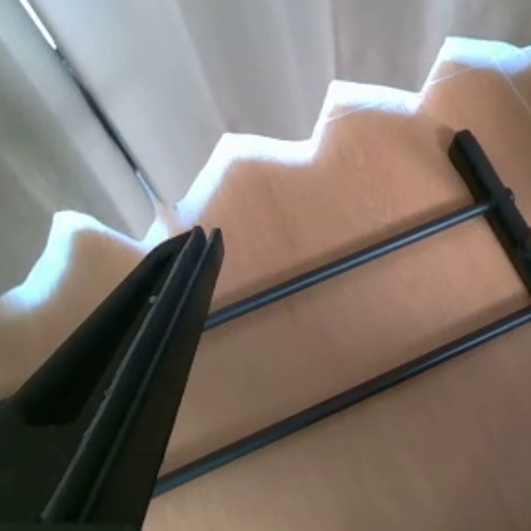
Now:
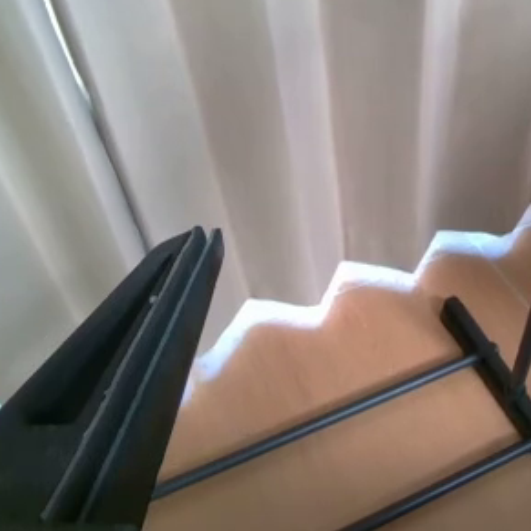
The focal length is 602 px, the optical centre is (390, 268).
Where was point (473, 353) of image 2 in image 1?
[485, 200]
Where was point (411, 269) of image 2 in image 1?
[416, 87]
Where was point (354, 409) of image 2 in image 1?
[348, 264]
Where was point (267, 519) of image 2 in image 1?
[254, 383]
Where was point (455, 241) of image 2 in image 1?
[468, 52]
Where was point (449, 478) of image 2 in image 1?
[451, 345]
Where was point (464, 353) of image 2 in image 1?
[474, 199]
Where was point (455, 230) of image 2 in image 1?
[469, 38]
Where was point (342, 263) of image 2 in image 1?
[334, 83]
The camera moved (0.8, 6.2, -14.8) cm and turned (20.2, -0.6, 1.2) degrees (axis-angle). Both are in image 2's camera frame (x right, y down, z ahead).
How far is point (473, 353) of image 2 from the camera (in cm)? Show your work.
Match in image 1: (485, 200)
Lens distortion: small
Without the rotation = (485, 200) rotated by (-20.2, 0.6, -1.2) degrees = (495, 413)
Parallax in y = 413 - 353 = 60 px
Pixels from centre = 413 - 268 = 145 px
Depth = (focal length * move down - pixels from centre * move ahead) / parallax = (602 * 6.2 - 145 * (-14.8)) / 60 = (3732.4 - (-2146)) / 60 = 5878.4 / 60 = 98.0 cm
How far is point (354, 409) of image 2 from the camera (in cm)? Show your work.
Match in image 1: (348, 264)
Lens distortion: small
Without the rotation = (348, 264) rotated by (-20.2, 0.6, -1.2) degrees = (354, 486)
Parallax in y = 486 - 409 = 77 px
Pixels from centre = 486 - 268 = 218 px
Depth = (focal length * move down - pixels from centre * move ahead) / parallax = (602 * 6.2 - 218 * (-14.8)) / 77 = (3732.4 - (-3226.4)) / 77 = 6958.8 / 77 = 90.4 cm
